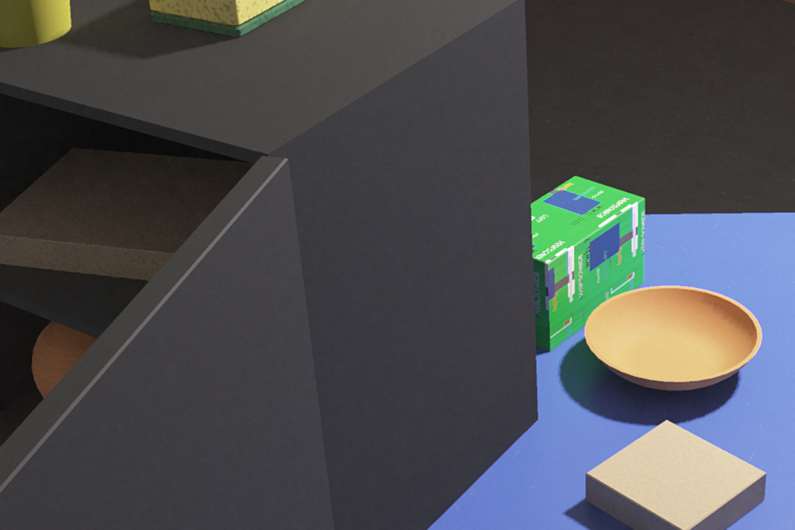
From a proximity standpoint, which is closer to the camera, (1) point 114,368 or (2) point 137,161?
(1) point 114,368

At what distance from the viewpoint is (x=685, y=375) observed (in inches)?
40.86

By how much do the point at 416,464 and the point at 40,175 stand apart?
13.65 inches

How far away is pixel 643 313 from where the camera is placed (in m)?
1.092

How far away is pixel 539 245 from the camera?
3.500 feet

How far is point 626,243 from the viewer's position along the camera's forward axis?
111.7 cm

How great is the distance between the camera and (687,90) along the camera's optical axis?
3.083m

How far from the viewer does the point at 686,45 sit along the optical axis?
10.781 ft

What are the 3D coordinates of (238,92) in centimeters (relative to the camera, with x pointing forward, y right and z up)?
(77.1, -8.2, 9.0)

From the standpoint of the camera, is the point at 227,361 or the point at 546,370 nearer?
the point at 227,361

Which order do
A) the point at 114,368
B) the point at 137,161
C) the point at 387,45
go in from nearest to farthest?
the point at 114,368 → the point at 387,45 → the point at 137,161

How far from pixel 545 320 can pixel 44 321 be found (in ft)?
1.187

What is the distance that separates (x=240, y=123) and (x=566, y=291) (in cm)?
40.3

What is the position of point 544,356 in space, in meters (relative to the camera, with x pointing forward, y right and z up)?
(1.078, 0.107, -0.067)

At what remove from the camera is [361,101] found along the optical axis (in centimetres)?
75.4

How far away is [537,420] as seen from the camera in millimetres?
1013

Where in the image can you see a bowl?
(672, 337)

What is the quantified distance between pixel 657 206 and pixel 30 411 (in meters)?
1.780
